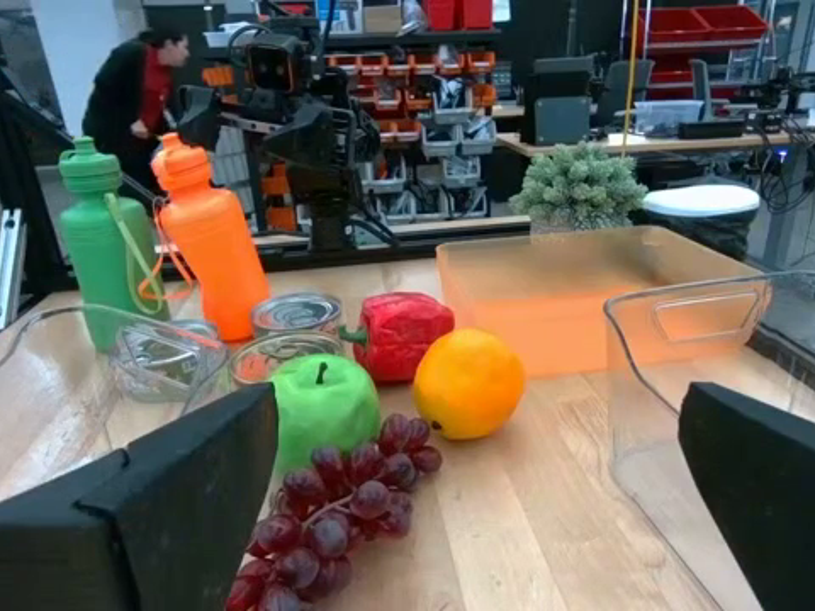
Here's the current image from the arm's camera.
Give me the range from the camera to the red fruit @ x=248, y=584.
24.4 centimetres, roughly.
Along the gripper's pointing direction, how far is the fingertip plane from the red pepper?
About 30.5 centimetres.
The red pepper sideways from the fingers: how far?
2.4 centimetres left.
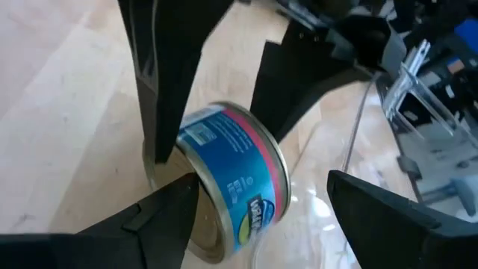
Give me the range from the camera to the blue can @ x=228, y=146.
11.0 centimetres, roughly.
The blue can sideways from the fingers: how far?
1.6 centimetres left.
